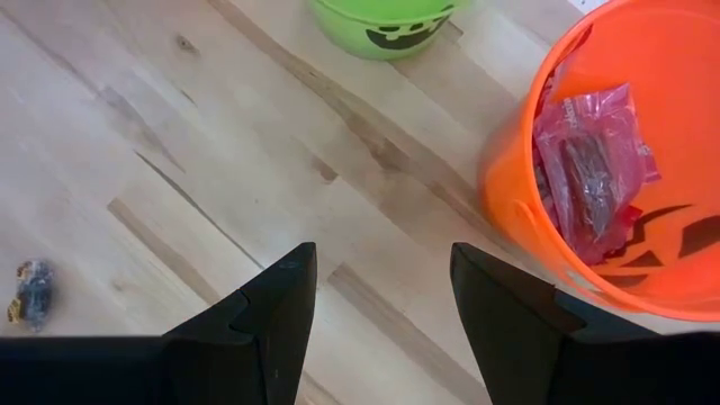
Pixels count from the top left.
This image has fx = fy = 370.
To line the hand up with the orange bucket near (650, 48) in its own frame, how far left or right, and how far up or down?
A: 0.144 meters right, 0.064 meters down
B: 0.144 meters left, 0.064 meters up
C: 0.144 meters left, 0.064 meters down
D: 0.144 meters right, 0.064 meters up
D
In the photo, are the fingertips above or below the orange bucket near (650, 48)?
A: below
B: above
A
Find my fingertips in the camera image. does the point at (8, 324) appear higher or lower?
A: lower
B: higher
A
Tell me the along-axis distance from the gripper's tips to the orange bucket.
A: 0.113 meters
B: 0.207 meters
A
